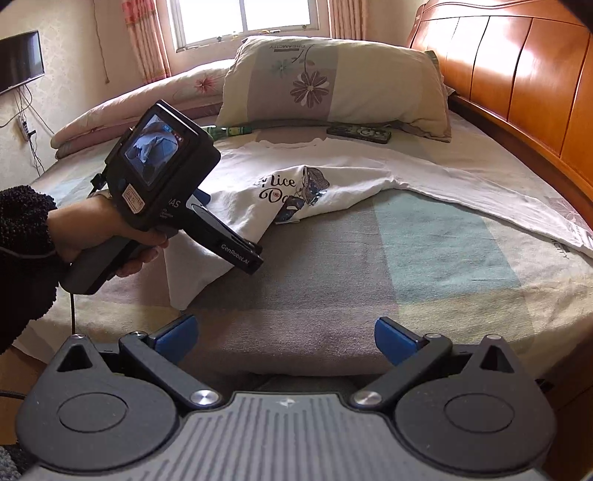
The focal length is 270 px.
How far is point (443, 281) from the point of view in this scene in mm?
285

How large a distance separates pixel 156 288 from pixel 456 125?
939 millimetres

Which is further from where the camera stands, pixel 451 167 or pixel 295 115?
pixel 295 115

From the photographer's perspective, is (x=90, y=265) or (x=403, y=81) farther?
(x=403, y=81)

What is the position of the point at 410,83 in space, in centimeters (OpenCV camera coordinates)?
(33.3, -46.2, 58.8)

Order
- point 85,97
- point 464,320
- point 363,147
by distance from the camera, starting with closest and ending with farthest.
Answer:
point 464,320 → point 363,147 → point 85,97

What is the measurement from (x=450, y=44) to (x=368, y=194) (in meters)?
1.121

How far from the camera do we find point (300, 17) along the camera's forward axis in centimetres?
190.7

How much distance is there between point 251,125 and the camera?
29.31 inches

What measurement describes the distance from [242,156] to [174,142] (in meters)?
0.442

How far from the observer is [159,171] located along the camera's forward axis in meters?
0.178

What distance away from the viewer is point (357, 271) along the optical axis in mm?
315

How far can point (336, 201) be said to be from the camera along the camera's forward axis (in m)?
0.406

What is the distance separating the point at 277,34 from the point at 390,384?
9.325 feet

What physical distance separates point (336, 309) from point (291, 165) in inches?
13.47

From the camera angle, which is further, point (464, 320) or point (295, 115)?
point (295, 115)

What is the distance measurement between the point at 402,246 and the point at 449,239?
0.241 feet

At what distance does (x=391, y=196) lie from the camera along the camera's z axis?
0.418 m

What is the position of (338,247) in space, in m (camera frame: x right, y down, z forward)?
(0.065, -0.009, 0.350)

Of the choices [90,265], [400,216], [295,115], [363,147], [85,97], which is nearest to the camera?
[90,265]

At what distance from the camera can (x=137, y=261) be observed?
24.6 centimetres

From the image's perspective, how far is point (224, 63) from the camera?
34.55 inches

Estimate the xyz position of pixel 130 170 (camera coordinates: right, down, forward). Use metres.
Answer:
(-0.127, -0.068, 0.190)
